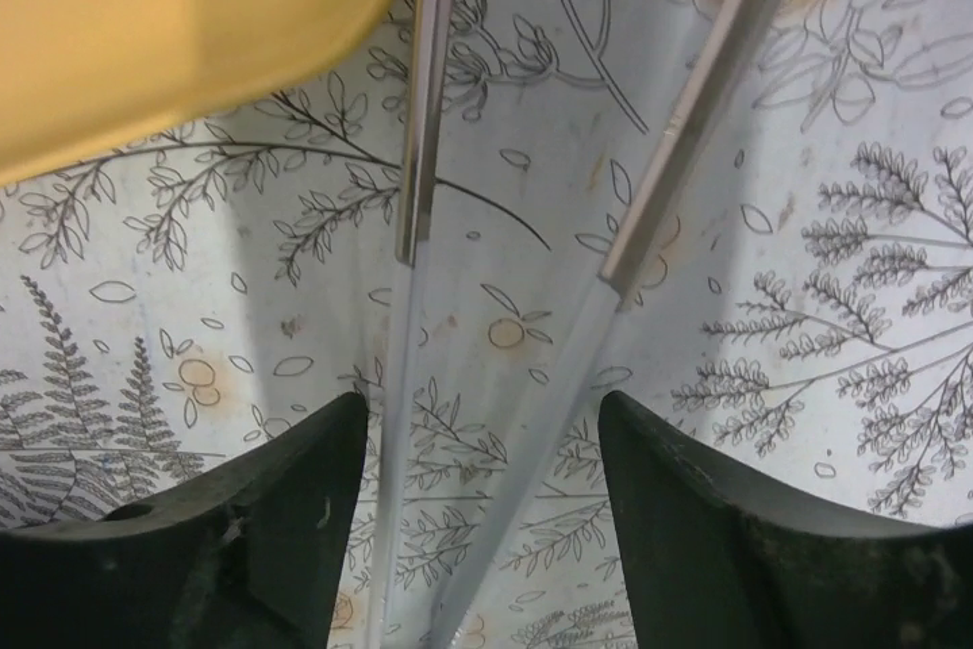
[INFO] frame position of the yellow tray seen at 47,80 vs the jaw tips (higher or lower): higher
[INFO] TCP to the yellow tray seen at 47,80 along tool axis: 0.034 m
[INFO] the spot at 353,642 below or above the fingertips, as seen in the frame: below
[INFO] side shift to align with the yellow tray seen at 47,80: left: 0.089 m
